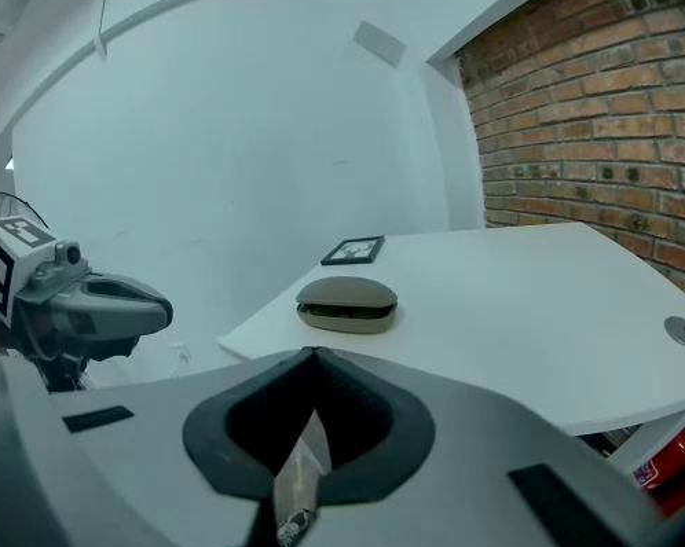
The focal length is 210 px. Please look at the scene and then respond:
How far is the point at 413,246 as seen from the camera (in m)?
0.596

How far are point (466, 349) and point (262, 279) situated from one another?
2.629ft

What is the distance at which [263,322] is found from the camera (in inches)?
15.12

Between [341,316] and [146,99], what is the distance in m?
1.149

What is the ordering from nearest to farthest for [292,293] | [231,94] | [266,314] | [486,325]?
1. [486,325]
2. [266,314]
3. [292,293]
4. [231,94]

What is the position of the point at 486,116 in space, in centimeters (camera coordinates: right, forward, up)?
(59.1, 60.7, 58.6)

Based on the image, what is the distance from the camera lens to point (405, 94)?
2.321 ft

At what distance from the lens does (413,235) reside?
2.243 feet

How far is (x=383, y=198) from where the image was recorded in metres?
0.867

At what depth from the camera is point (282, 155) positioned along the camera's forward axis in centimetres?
71.0

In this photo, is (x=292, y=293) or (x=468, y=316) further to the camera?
(x=292, y=293)

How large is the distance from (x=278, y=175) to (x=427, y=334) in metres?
0.747

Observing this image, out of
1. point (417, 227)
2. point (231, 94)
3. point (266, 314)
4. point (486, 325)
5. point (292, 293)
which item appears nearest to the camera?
point (486, 325)

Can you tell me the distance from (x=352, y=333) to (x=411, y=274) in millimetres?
207

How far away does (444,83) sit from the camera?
24.24 inches

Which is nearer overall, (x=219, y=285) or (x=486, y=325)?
(x=486, y=325)

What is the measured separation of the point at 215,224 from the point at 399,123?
912 millimetres

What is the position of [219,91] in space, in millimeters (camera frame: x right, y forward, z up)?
(-478, 549, 722)

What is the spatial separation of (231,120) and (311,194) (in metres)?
0.451

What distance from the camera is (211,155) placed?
638 millimetres

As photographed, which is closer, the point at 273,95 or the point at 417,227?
the point at 273,95

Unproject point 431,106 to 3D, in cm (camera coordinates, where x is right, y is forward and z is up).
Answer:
(37.4, 64.5, 63.8)

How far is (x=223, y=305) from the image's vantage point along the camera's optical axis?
33.92 inches
